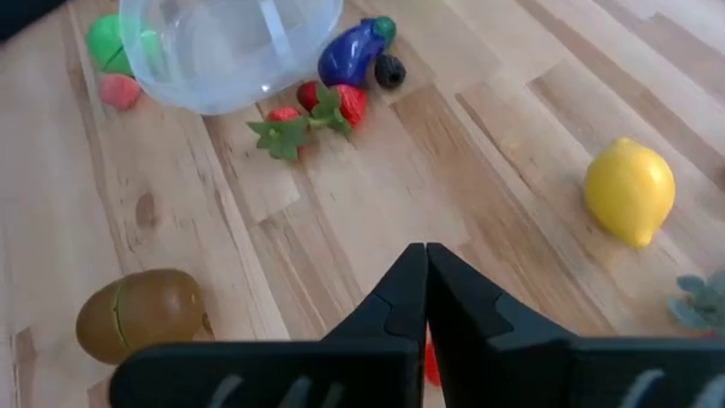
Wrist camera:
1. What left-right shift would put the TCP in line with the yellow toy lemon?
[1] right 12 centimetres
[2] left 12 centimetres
1
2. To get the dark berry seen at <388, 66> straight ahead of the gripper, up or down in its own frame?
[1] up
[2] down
1
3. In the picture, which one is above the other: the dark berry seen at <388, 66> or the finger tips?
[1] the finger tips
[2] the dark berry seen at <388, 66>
2
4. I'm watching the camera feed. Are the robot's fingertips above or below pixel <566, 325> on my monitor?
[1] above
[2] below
1
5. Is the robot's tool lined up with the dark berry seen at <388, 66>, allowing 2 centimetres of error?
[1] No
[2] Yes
1
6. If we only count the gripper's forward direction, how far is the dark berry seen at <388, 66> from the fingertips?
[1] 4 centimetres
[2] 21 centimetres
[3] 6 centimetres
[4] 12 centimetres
2
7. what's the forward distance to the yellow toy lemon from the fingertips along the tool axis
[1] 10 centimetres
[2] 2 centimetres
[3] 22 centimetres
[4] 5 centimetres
1
